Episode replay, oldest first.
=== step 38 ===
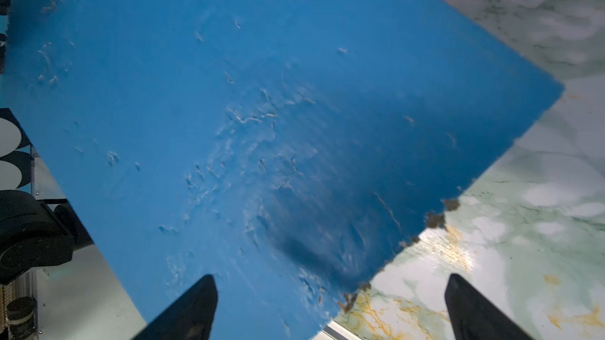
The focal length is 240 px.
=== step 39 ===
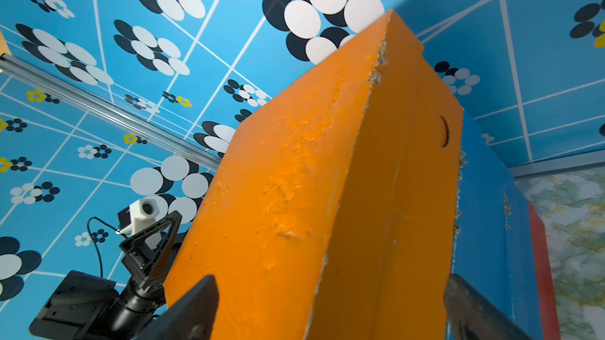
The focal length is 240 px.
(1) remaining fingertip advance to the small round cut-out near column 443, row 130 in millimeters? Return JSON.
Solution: {"result_mm": 123}
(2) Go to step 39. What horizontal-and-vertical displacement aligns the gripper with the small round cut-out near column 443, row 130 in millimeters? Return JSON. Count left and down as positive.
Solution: {"left_mm": -97, "down_mm": -15}
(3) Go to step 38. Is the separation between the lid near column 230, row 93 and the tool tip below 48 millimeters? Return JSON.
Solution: {"result": false}
